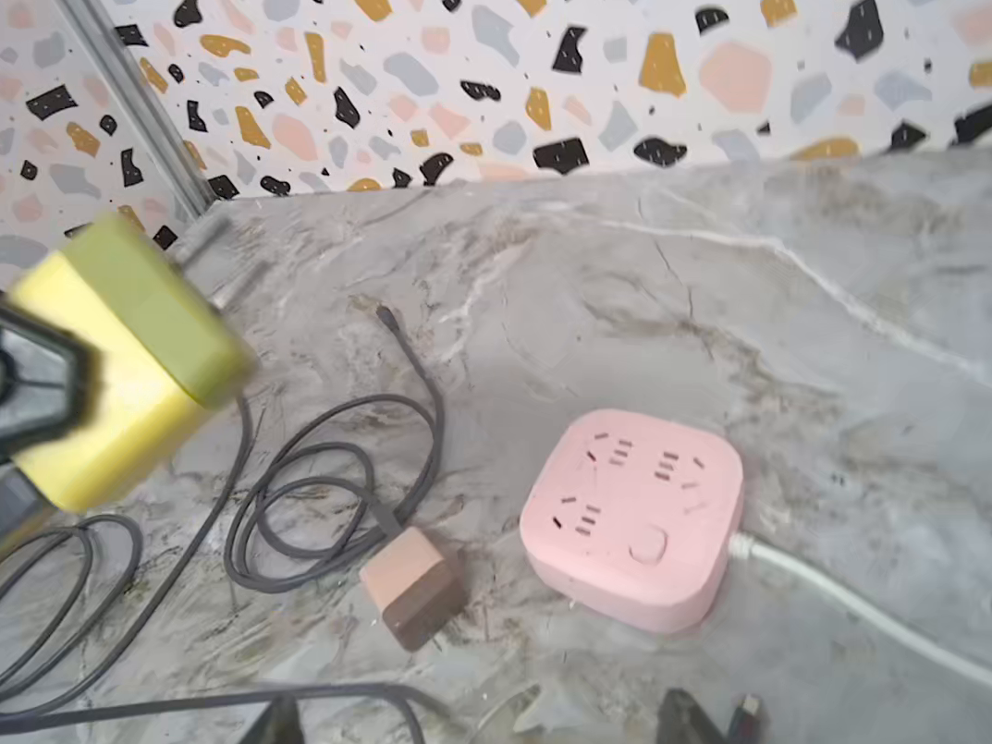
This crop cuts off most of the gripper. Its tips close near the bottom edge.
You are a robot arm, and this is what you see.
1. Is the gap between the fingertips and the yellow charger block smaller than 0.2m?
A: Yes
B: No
A
